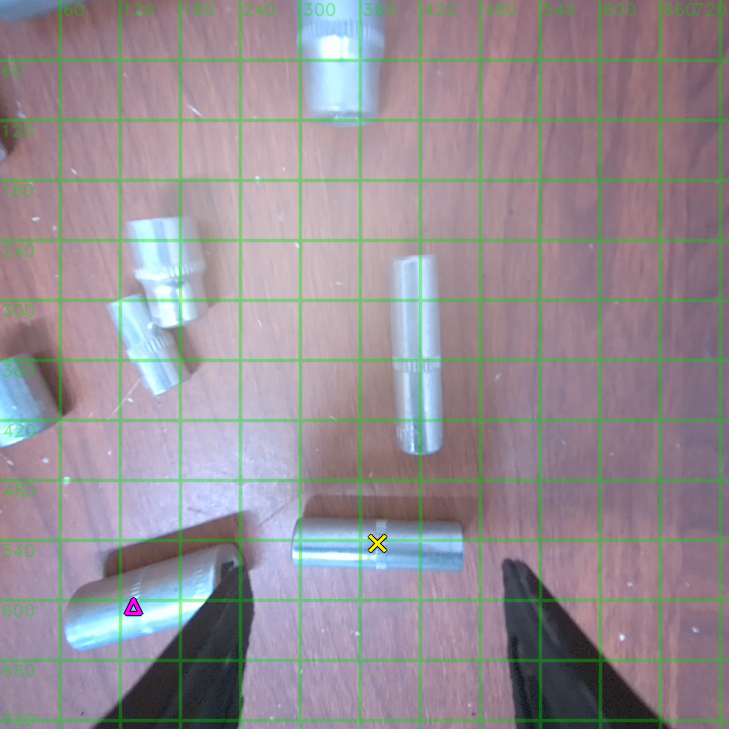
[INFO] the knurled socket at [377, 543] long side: 46 mm
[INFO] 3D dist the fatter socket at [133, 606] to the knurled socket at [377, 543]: 68 mm
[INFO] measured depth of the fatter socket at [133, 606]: 111 mm
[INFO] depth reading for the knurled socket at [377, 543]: 108 mm
